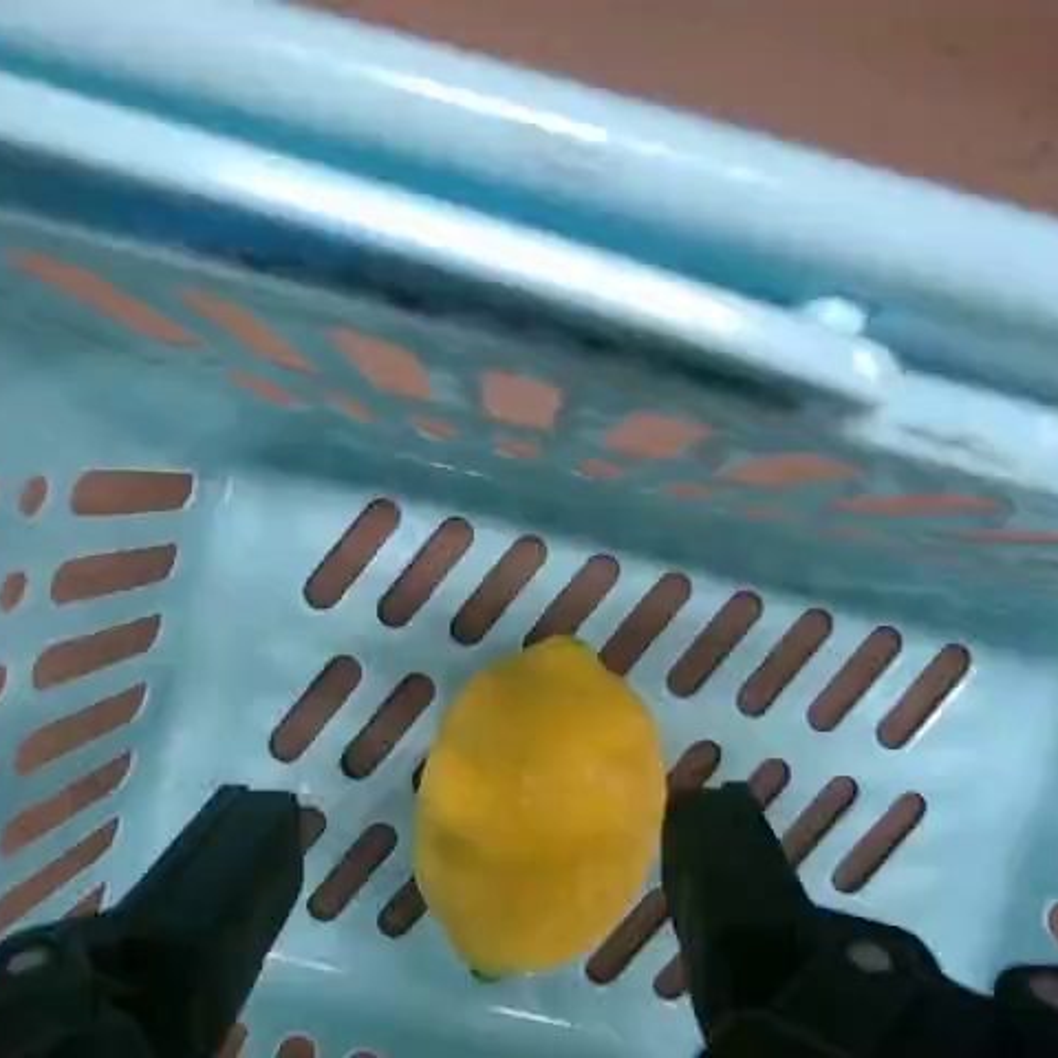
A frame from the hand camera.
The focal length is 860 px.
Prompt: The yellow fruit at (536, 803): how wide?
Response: 6.3 cm

